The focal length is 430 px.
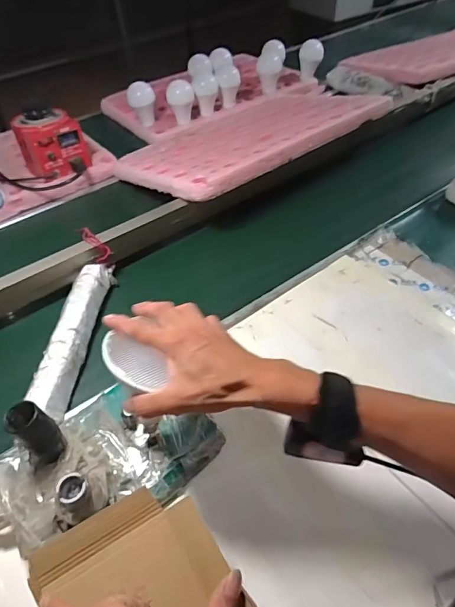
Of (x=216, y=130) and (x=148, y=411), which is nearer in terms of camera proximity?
(x=148, y=411)

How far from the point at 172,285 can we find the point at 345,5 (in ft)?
7.529

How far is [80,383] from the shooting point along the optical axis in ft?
1.987

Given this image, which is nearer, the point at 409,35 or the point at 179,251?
the point at 179,251

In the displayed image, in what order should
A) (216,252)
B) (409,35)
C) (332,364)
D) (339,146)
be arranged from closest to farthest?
1. (332,364)
2. (216,252)
3. (339,146)
4. (409,35)

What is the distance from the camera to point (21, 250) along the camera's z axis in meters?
1.062

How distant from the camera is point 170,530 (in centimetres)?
39.2

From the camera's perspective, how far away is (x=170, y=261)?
797 millimetres

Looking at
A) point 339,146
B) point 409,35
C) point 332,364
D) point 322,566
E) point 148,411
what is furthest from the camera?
point 409,35

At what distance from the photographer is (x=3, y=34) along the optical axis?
7.240ft

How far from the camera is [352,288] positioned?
673 millimetres

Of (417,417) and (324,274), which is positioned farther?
(324,274)

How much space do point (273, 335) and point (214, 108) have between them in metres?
0.734

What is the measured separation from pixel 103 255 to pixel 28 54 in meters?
2.295

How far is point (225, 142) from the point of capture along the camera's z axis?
867 mm

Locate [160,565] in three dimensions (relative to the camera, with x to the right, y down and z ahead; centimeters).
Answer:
(-5.8, 22.8, 37.3)

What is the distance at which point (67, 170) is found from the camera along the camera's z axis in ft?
3.031

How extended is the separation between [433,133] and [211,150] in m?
0.672

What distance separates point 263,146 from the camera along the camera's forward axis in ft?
2.607

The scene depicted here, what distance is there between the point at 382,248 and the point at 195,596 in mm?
586

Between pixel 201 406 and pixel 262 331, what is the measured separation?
0.283 meters

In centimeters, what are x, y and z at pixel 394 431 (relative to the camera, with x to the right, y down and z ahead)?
(12.7, 9.7, 32.6)

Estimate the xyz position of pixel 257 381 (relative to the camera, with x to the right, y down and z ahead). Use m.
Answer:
(0.025, 0.066, 0.363)
